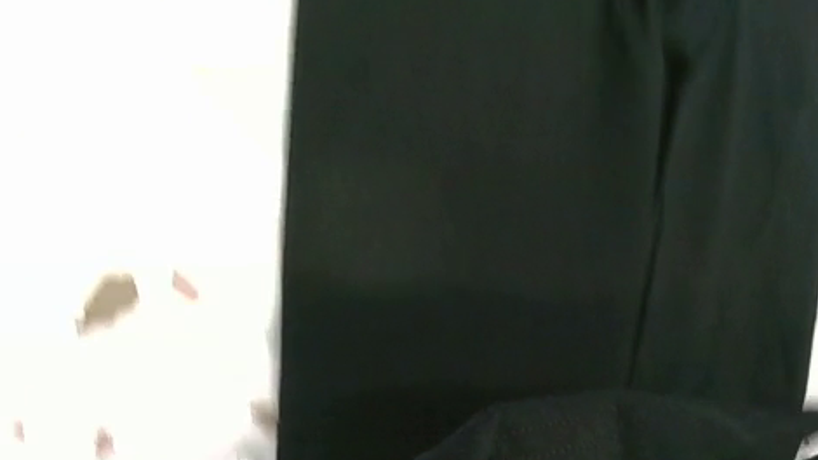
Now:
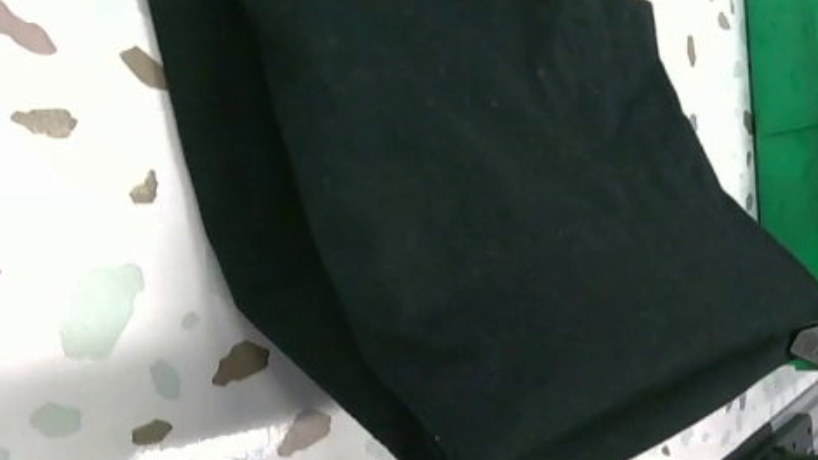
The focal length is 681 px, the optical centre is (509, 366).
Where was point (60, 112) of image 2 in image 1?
out of view
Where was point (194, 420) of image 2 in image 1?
out of view
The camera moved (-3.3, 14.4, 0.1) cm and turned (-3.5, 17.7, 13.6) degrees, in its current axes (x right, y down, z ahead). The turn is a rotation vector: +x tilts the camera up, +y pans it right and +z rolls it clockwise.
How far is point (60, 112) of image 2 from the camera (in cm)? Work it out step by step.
Same point in image 1: out of view, so can't triangulate
Estimated depth ≈ 16.2 cm
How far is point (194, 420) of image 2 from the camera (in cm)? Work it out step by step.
Same point in image 1: out of view, so can't triangulate
Estimated depth ≈ 18.8 cm
